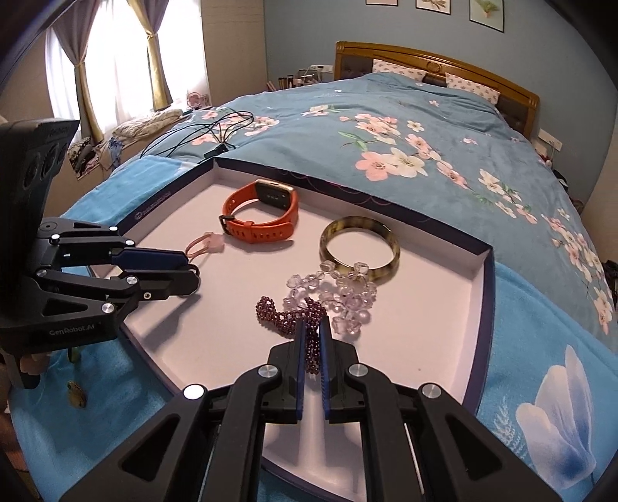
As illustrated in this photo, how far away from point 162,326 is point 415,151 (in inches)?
21.71

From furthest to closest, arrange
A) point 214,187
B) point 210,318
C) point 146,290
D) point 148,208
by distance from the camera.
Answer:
point 214,187
point 148,208
point 210,318
point 146,290

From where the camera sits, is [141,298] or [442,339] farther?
[442,339]

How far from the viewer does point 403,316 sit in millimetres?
144

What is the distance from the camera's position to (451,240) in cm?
16.1

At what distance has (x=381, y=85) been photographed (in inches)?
47.10

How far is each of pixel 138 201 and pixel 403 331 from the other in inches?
12.48

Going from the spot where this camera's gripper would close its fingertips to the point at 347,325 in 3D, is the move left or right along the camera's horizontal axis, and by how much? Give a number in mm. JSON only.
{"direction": "right", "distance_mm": 21}

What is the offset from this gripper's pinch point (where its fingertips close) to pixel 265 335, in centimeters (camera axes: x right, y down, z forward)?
(-2.8, 0.5, 0.9)

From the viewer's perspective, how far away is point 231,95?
1.924 meters

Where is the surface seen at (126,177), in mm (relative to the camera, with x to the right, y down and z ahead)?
(-330, -162, 307)

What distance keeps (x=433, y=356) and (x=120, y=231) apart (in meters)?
0.278

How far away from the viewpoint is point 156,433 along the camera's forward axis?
0.043m

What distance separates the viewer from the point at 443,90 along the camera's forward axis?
3.653 feet

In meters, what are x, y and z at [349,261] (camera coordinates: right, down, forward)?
(0.029, -0.004, 0.173)

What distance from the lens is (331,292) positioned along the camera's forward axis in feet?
0.502

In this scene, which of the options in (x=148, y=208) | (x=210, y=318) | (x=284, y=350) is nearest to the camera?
(x=284, y=350)

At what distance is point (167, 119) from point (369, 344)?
7.754 ft

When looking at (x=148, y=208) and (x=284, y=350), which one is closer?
(x=284, y=350)

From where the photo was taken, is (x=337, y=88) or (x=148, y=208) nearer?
(x=148, y=208)

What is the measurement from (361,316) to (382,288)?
2.7 cm

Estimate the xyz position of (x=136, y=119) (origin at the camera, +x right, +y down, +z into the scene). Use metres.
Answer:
(-1.615, -1.384, 1.434)

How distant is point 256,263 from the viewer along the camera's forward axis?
174 mm

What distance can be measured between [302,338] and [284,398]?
0.036 metres

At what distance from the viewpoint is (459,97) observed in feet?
3.437

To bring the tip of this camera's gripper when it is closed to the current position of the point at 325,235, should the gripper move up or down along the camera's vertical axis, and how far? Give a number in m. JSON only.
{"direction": "up", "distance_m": 0.061}

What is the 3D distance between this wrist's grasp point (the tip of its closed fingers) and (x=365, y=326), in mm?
35
